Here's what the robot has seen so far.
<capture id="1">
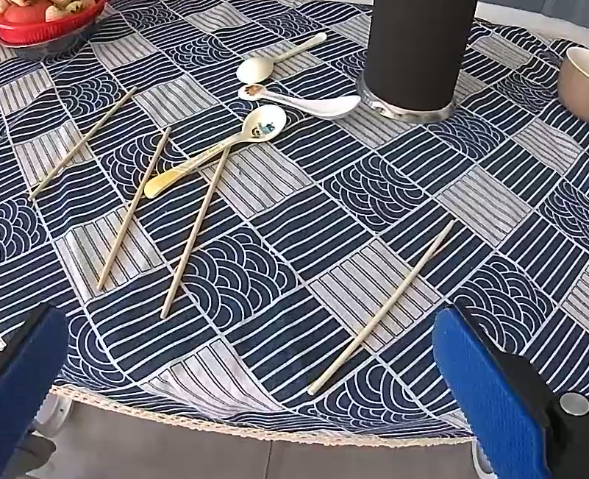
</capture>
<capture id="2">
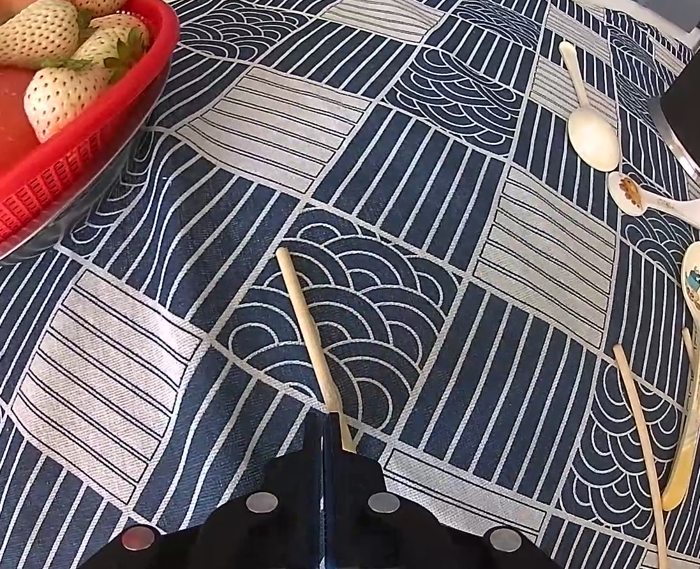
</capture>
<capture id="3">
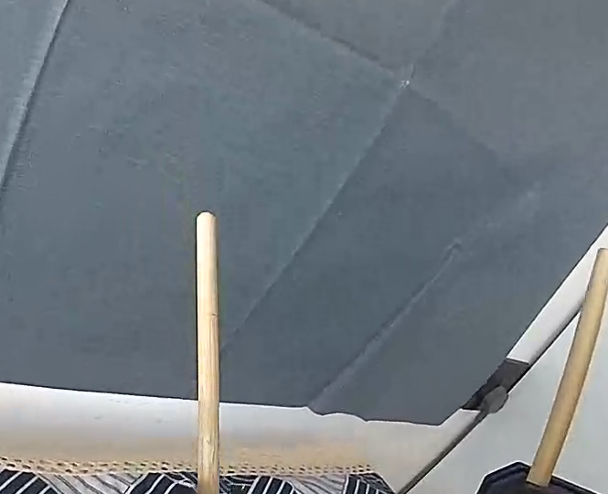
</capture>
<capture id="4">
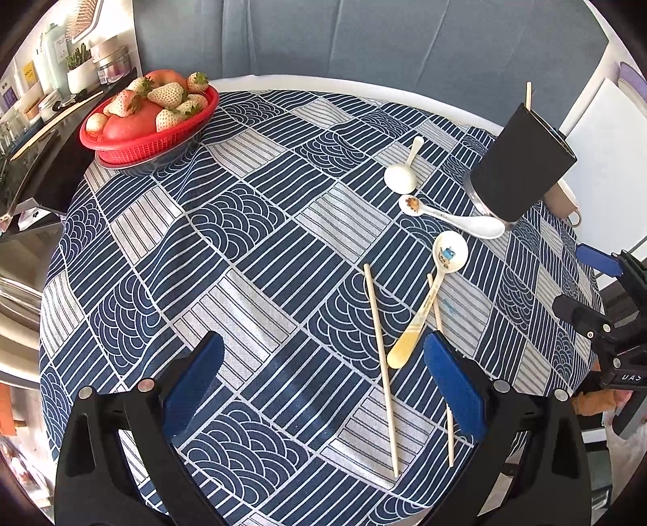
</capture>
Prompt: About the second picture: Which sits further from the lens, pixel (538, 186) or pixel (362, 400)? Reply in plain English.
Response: That would be pixel (538, 186).

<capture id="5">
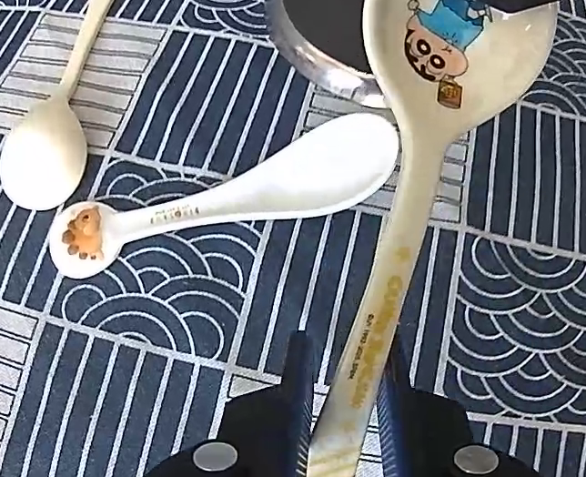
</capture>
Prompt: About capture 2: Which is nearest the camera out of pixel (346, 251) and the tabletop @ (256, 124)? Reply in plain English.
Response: Closer: pixel (346, 251)

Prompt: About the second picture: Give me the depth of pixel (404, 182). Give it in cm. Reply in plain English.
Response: Its depth is about 17.5 cm.

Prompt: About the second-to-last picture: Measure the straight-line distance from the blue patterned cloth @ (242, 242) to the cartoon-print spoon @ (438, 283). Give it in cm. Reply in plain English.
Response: Best guess: 18.4 cm.

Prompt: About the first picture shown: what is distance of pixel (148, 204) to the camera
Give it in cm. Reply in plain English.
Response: It's 37.4 cm away.

